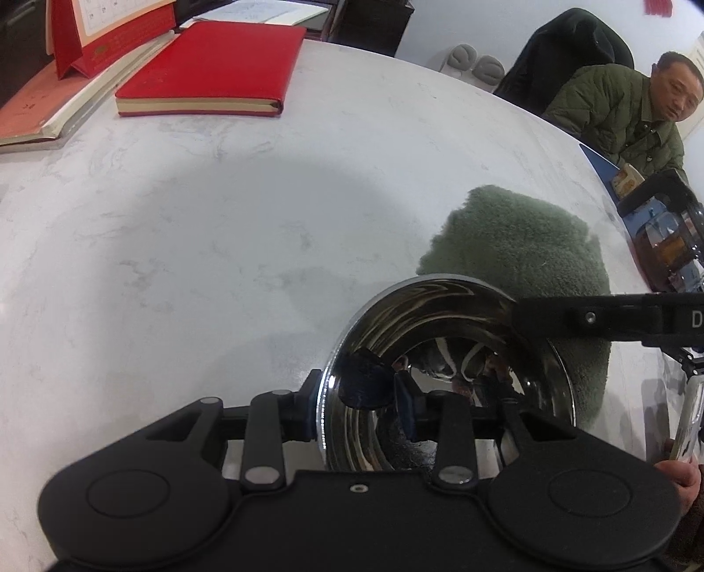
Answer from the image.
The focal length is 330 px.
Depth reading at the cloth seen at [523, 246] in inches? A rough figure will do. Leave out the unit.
6
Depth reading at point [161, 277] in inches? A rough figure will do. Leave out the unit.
7
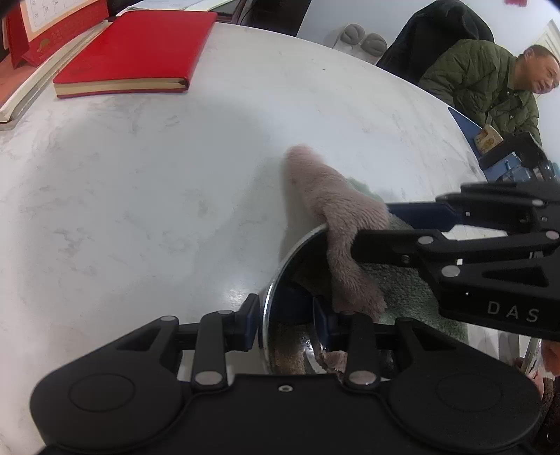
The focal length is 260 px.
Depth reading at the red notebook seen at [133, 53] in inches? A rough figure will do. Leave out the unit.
8
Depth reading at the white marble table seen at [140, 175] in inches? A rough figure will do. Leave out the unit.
7
